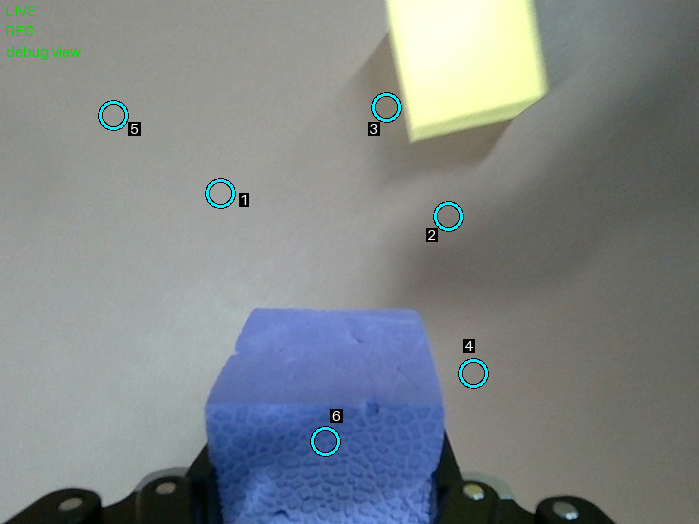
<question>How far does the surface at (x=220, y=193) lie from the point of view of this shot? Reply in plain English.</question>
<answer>The surface at (x=220, y=193) sits about 29.8 cm away.</answer>
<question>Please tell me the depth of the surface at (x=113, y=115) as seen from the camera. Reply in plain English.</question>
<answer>Its depth is about 29.9 cm.</answer>
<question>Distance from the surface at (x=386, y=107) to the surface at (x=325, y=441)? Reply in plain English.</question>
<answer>About 21.3 cm apart.</answer>
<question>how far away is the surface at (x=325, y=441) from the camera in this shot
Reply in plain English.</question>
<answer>Depth: 11.5 cm.</answer>
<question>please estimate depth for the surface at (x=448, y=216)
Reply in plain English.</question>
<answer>The surface at (x=448, y=216) sits about 28.5 cm away.</answer>
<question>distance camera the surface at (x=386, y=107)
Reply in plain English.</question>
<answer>The camera is 28.1 cm from the surface at (x=386, y=107).</answer>
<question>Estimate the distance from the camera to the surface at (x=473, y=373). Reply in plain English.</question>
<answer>Approximately 29.5 cm.</answer>
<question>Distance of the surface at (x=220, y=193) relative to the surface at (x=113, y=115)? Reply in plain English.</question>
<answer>Around 8.0 cm, point to point.</answer>
